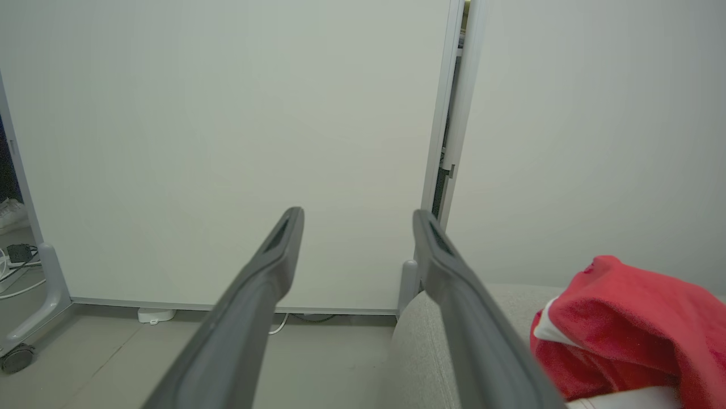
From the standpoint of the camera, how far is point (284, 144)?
626 millimetres

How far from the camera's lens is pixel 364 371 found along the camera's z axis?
69.0 centimetres

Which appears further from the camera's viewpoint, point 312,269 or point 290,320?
point 290,320

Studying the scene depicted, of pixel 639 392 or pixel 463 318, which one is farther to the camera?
pixel 639 392

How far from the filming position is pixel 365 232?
0.71m

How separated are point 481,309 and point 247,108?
2.101ft

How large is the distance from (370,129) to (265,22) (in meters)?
0.30

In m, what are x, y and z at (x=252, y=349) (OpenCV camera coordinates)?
(-0.026, 0.036, 0.066)

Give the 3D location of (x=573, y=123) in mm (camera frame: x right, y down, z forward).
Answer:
(498, -185, 631)

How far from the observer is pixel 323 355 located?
72.7 centimetres

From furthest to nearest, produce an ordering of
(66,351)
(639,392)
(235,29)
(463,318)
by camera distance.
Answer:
(66,351) > (235,29) > (639,392) > (463,318)

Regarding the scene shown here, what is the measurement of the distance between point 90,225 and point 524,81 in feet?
3.57

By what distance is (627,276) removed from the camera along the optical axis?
0.635ft

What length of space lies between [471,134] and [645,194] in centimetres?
52.1

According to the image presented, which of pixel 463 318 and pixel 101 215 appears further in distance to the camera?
pixel 101 215

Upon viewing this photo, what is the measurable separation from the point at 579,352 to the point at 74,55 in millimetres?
943

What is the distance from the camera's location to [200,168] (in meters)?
0.64

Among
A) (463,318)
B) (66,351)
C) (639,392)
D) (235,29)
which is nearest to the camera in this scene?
(463,318)

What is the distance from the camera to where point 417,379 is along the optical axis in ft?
1.11

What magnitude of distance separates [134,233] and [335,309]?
0.55m

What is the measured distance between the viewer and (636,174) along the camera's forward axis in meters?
0.68

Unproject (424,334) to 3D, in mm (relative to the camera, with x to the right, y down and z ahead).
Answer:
(89, 183, 384)

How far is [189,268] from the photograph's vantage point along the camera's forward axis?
720mm
